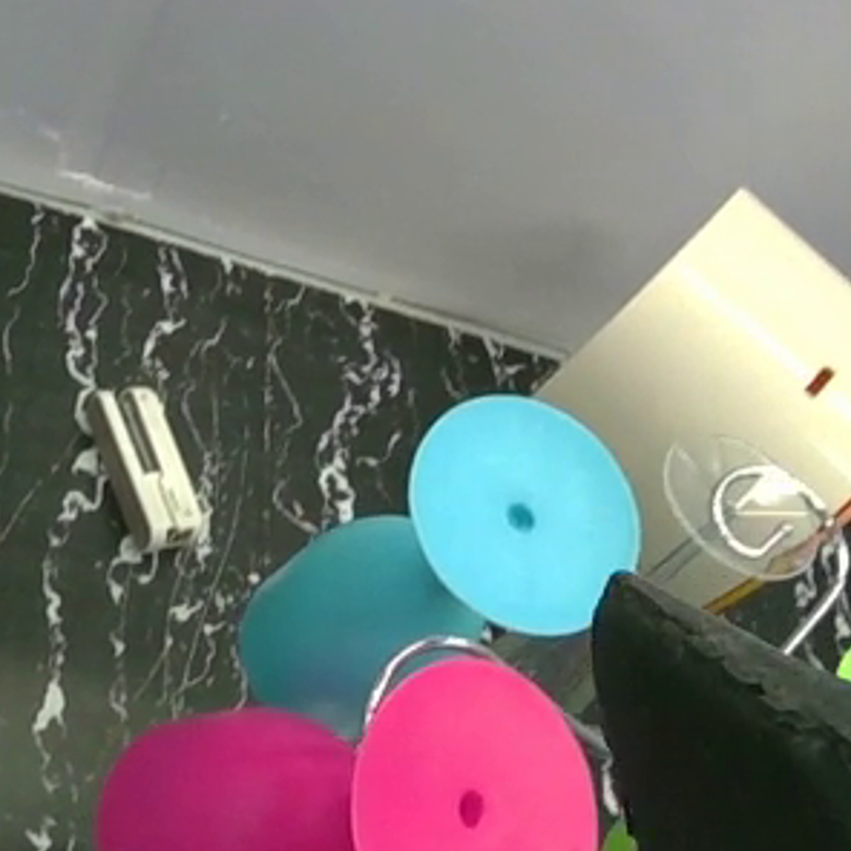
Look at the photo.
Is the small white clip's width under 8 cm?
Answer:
yes
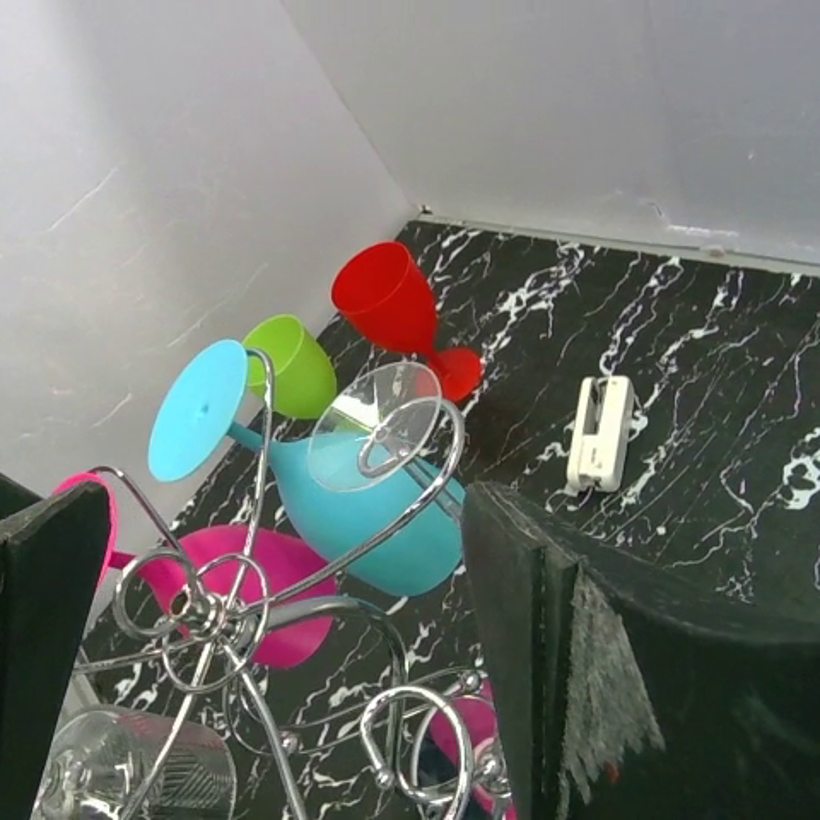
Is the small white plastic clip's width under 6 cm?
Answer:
yes
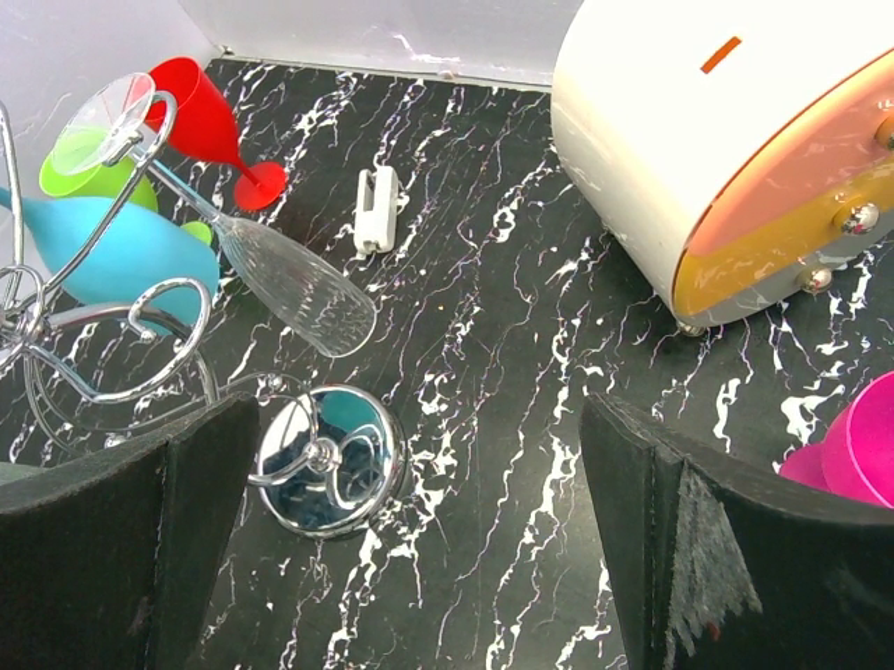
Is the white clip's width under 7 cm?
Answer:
yes
